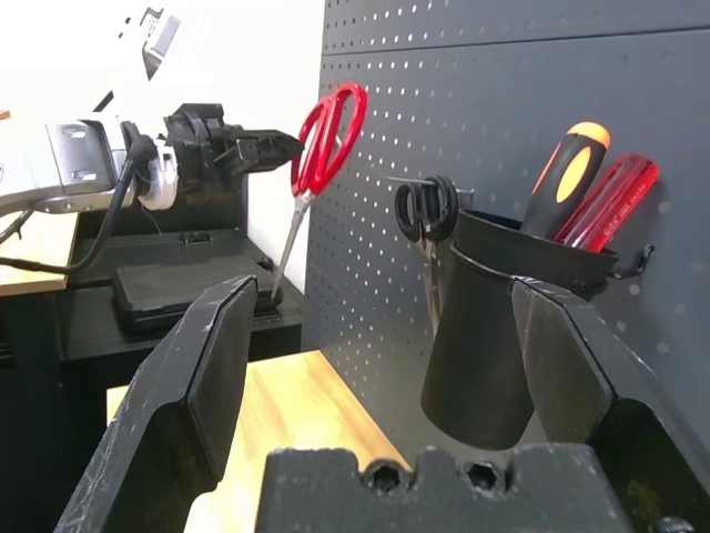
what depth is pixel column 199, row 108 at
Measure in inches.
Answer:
roughly 12.0 inches
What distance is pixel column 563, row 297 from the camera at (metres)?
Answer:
roughly 0.105 metres
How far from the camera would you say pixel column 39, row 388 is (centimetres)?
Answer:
roughly 58.6 centimetres
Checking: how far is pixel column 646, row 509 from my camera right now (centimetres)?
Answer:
roughly 7.2 centimetres
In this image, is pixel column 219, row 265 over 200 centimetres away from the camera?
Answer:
nope
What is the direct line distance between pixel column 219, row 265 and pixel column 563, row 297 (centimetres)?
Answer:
roughly 105.0 centimetres
